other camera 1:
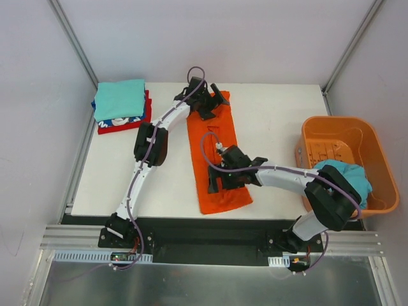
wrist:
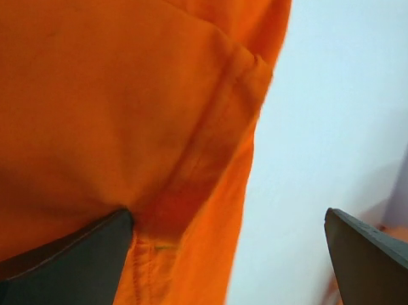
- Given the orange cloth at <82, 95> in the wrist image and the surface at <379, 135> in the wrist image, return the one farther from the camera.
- Probably the surface at <379, 135> in the wrist image.
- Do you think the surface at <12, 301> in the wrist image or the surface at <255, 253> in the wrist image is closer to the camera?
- That's the surface at <12, 301> in the wrist image.
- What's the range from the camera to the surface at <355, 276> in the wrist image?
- Roughly 0.11 metres from the viewpoint.
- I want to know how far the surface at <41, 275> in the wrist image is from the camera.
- Roughly 0.08 metres.
